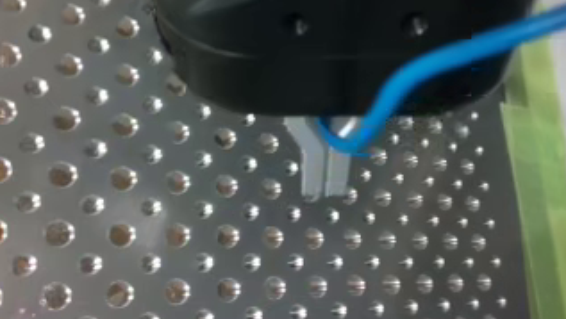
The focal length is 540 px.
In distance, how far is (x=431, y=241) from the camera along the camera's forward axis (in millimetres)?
262

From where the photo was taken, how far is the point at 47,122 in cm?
18.7

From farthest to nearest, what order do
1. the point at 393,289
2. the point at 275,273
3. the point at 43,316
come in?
the point at 393,289 > the point at 275,273 > the point at 43,316

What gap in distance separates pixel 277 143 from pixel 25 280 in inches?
4.28

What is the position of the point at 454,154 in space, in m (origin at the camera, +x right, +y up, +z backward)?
(0.090, 0.003, -0.286)

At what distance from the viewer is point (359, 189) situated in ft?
0.814

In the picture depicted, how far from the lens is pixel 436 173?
0.275 meters

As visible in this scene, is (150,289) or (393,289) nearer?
(150,289)

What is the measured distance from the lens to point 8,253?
17.2 centimetres

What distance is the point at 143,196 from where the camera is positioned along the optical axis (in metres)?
0.198

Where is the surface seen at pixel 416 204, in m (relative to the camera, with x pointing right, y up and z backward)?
(0.066, -0.022, -0.266)

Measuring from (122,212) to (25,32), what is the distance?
0.234ft

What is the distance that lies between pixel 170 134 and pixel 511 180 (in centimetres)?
19.7

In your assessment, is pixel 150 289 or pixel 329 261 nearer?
pixel 150 289

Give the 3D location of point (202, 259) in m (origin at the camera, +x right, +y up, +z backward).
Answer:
(-0.030, -0.037, -0.204)

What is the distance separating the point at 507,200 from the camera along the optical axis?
29.8 centimetres

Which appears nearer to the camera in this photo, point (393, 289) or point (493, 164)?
point (393, 289)

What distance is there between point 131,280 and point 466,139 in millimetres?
192

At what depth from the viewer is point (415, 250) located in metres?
0.256

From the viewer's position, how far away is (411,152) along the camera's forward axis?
27.1 centimetres

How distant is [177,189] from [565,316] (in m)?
0.229

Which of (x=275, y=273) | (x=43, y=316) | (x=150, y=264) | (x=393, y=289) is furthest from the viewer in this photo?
(x=393, y=289)
